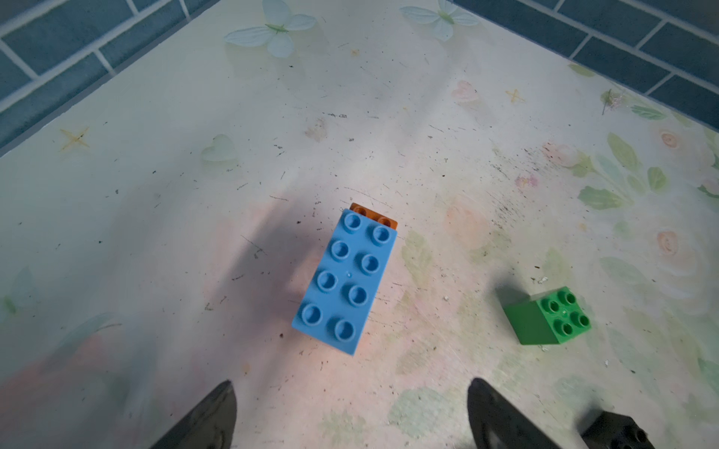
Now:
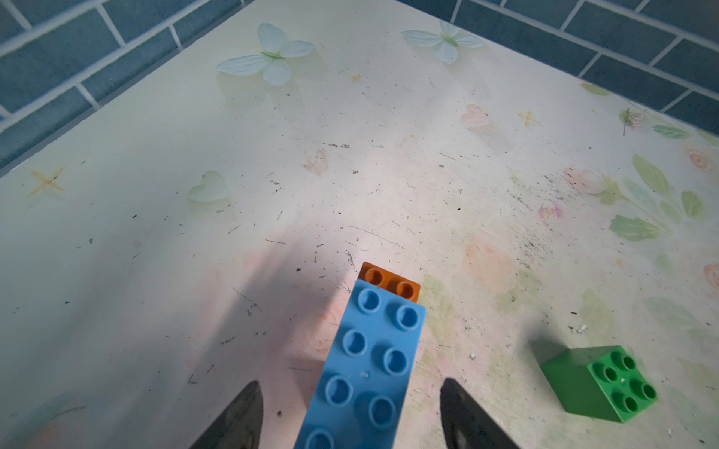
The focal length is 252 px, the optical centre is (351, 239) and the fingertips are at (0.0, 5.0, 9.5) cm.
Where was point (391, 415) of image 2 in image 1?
[365, 298]
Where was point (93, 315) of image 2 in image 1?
[122, 253]
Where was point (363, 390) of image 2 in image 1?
[345, 282]
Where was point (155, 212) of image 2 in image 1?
[171, 169]
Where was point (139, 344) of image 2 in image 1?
[163, 277]
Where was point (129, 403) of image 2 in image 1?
[156, 323]
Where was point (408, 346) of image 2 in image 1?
[381, 255]
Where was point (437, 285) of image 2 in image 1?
[419, 239]
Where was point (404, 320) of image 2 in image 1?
[379, 237]
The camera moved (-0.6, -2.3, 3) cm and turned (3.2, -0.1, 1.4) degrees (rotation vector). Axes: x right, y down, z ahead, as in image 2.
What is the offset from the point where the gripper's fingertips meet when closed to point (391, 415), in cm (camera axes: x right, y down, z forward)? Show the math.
Match in image 1: (365, 298)
Lens distortion: small
With the camera's turn undone = (365, 298) rotated by (-3.2, 0.1, -1.4) degrees = (367, 313)
Disparity in y = 313 − 415 = -102 px
Pixels from centre = 313 − 239 = 74 px
Depth = (focal length × move down − pixels from centre × move ahead) / disparity = (252 × (-2.3) − 74 × 3) / (-102) = (-579.6 − 222) / (-102) = -801.6 / (-102) = 7.9 cm
Right of the camera ≈ 1.2 cm
Down from the camera ≈ 5.1 cm
Offset = (right, down, depth) − fingertips = (1.2, 5.1, 7.9) − (0.0, 5.0, 9.5) = (1.2, 0.1, -1.6) cm
Would closing now pinch that exact spot? yes
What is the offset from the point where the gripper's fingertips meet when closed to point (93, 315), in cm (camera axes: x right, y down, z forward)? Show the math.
Match in image 1: (122, 253)
Lens distortion: small, but non-square pixels can throw off triangulation
Depth ≈ 17.8 cm
Right of the camera ≈ -18.3 cm
Down from the camera ≈ 4.9 cm
Offset = (right, down, depth) − fingertips = (-18.3, 4.9, 17.8) − (0.0, 5.0, 9.5) = (-18.3, -0.1, 8.3) cm
Would closing now pinch that exact spot? no
